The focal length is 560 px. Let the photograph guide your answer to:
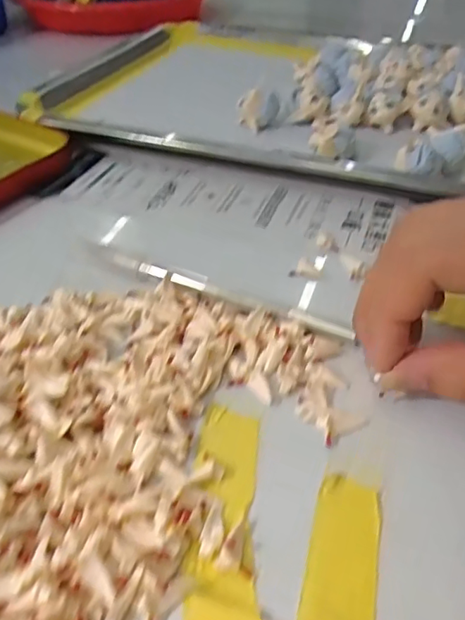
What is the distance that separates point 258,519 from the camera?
0.171m

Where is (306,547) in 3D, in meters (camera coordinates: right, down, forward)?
(0.021, 0.069, 0.163)

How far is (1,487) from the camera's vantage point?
0.545ft

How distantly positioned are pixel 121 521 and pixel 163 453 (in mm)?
29

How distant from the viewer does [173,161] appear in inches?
13.71

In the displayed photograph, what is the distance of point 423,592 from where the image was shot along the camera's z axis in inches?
6.09

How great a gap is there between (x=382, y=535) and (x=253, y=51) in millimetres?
469

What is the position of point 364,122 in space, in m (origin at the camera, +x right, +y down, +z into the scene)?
(0.089, -0.126, 0.376)

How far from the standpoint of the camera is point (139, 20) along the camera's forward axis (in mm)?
557

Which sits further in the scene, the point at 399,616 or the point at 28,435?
the point at 28,435

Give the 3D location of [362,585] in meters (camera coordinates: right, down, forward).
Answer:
(0.036, 0.076, 0.155)

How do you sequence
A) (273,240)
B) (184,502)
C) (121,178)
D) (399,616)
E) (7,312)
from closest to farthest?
(399,616) → (184,502) → (7,312) → (273,240) → (121,178)

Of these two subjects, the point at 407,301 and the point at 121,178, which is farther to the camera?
the point at 121,178

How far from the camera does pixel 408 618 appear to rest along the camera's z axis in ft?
0.490

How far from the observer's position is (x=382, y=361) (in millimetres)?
192

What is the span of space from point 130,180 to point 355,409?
0.678 feet

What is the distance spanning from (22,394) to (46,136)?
22.2 cm

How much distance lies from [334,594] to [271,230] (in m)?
0.187

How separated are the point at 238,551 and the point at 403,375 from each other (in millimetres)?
80

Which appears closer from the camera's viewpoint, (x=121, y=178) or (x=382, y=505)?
(x=382, y=505)

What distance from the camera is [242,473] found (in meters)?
0.183

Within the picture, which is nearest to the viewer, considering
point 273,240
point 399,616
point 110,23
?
point 399,616

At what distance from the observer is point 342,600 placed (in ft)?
0.498
